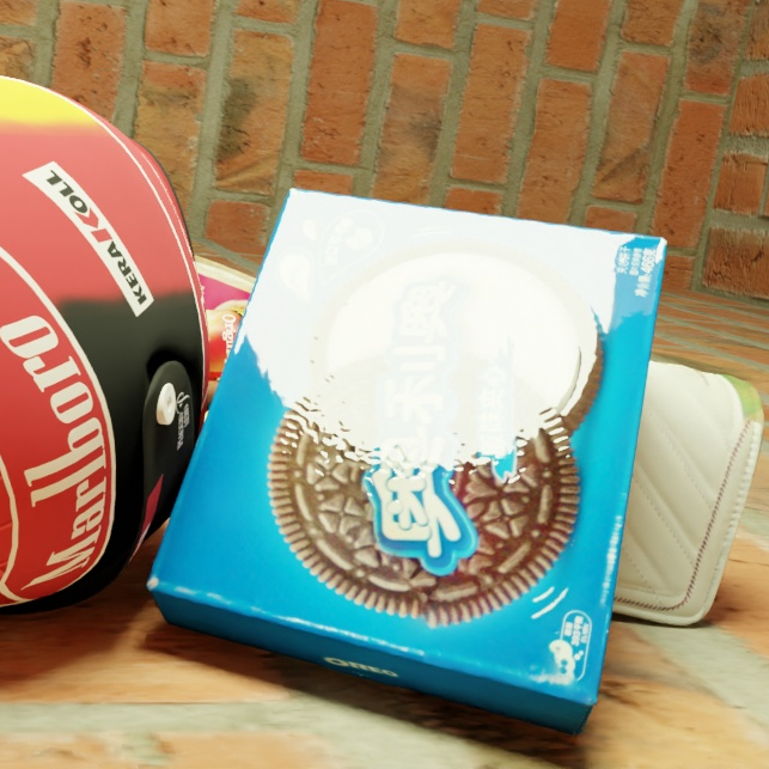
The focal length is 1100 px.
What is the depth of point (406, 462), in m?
0.501
